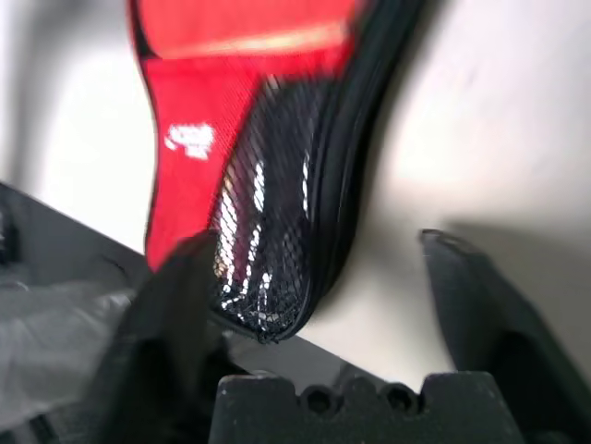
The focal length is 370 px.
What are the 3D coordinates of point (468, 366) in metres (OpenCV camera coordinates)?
(0.046, 0.038, 0.093)

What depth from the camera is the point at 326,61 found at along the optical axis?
0.13 metres

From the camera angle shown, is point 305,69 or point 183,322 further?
point 305,69

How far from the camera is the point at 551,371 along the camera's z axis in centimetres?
6.9

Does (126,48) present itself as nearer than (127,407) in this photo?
No

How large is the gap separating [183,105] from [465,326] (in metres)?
0.15

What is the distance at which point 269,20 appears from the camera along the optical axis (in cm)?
14.9

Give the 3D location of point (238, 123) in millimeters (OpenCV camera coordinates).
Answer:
(-23, -43, 158)

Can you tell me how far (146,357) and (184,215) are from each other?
0.362ft

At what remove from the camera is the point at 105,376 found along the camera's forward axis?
0.225 ft

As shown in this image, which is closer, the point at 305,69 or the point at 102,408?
the point at 102,408

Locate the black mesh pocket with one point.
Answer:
(267,251)

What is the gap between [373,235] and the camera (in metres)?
0.14

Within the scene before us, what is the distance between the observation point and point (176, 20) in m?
0.18

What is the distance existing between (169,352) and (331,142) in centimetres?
9.0

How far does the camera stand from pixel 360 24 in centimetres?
12.6

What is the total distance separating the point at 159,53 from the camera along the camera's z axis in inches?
7.50

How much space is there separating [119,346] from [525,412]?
8.6 cm
